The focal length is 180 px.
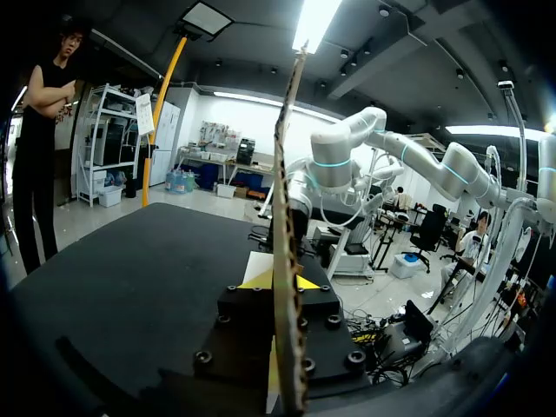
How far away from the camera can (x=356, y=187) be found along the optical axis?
56.25 inches

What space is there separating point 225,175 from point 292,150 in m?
1.859

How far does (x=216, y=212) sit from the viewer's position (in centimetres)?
295.0

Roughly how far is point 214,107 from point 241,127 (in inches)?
41.32

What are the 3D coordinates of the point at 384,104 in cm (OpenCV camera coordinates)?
(278.1, -262.8, 376.6)

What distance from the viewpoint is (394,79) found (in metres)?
2.485

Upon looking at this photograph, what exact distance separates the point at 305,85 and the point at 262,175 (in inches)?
102.34

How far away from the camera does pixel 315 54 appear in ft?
8.744

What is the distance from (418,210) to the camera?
15.155 ft

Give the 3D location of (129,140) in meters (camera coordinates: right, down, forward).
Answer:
(-2.971, -1.254, 2.553)

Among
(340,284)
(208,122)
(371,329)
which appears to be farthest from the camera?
(208,122)

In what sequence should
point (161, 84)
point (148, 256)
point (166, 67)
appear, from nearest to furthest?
point (148, 256), point (166, 67), point (161, 84)

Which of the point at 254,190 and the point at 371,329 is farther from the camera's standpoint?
the point at 254,190

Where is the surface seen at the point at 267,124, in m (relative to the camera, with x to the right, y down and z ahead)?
(-0.328, -2.109, 4.572)

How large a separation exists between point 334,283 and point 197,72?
5495 mm

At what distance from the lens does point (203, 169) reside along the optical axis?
4125 mm

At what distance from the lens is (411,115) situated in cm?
361.6

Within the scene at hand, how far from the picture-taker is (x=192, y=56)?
123.28 inches

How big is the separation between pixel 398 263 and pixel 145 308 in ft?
8.551

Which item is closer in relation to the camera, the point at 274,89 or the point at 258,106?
the point at 274,89

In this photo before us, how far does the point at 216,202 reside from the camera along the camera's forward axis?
345.6cm

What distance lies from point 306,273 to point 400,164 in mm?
1290

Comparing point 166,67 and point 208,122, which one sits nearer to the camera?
point 166,67
